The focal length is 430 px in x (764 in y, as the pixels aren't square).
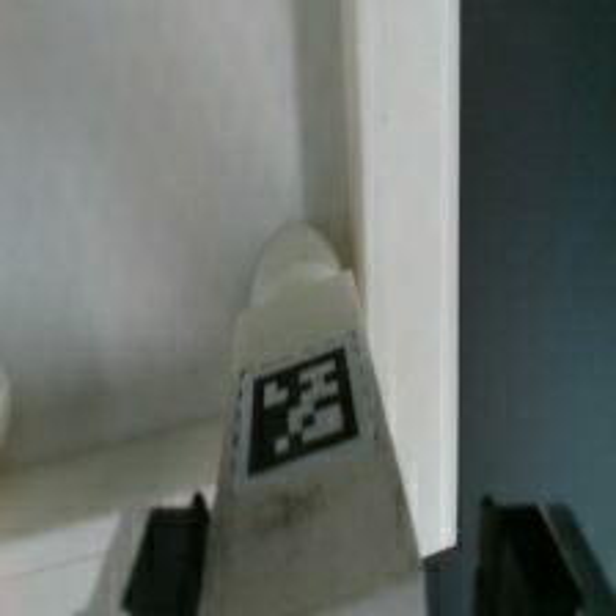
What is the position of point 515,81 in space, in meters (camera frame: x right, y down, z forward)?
(0.068, -0.042, 0.147)

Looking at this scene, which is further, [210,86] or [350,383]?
[210,86]

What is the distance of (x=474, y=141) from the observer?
150 millimetres

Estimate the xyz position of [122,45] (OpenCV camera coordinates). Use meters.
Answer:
(-0.057, -0.044, 0.132)

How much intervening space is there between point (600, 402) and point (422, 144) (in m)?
0.112

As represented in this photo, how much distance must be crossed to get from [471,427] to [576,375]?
4.2 cm

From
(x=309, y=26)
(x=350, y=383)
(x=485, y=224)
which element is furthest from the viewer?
(x=485, y=224)

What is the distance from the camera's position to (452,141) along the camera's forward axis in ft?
0.395

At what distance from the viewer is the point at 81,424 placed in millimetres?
153

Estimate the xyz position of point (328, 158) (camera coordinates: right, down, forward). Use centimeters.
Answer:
(0.5, -2.7, 14.4)

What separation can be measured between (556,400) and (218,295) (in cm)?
13.2

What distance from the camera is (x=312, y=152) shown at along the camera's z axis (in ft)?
0.469

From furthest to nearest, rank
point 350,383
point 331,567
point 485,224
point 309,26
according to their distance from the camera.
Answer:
point 485,224, point 309,26, point 350,383, point 331,567

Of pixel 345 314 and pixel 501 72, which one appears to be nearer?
pixel 345 314

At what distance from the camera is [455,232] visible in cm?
12.5

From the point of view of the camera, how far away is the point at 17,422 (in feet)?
0.493

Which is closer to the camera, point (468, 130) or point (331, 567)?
point (331, 567)

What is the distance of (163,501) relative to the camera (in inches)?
5.21

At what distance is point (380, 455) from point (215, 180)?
0.293 ft

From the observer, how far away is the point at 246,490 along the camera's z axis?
70 millimetres

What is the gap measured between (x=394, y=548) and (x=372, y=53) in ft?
0.249

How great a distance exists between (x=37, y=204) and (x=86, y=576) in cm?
6.7

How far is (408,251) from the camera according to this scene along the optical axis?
0.409 feet
